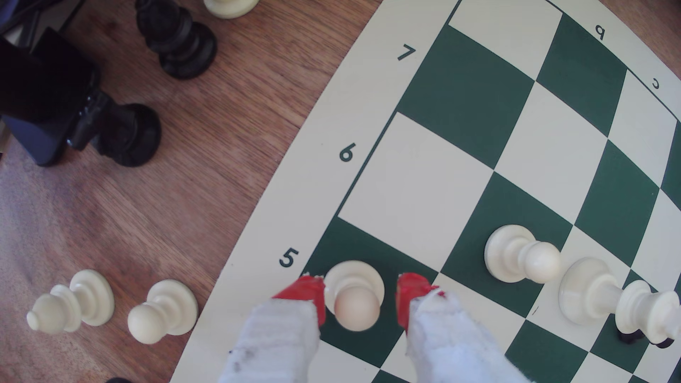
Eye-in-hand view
Query: Not the pixel distance, the real one: how far is pixel (660, 74) from pixel (512, 36)? Answer in a sentence.
Result: I get 85 millimeters.
Query: Not the pixel distance, the real one: how far is pixel (601, 111) from pixel (545, 170)? Tell me briefly.
Result: Just about 38 millimeters.
Query: Please tell me the depth of pixel (55, 280) as seen from the camera. Tell me briefly.
Result: Maybe 129 millimeters.
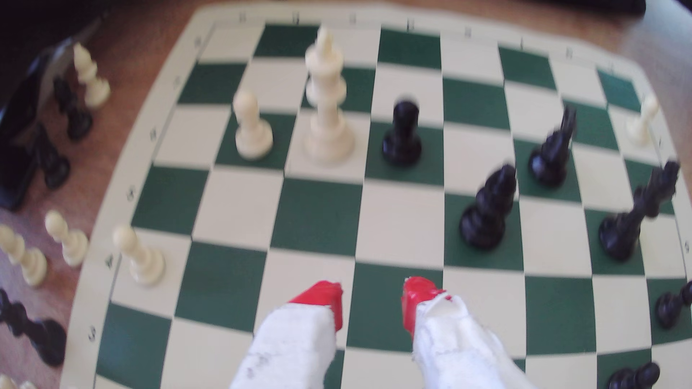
Query: Not the pixel distance, the real one: how far is pixel (648, 124) from pixel (282, 167)? Answer in a sentence.
Result: I get 219 millimeters.
Query: Not the pixel distance, the real one: how far is pixel (114, 124) from pixel (343, 90)? Tell me briefly.
Result: Just about 147 millimeters.
Query: Please tell me the depth of pixel (442, 61) as seen from the camera. Tell me briefly.
Result: Maybe 252 millimeters.
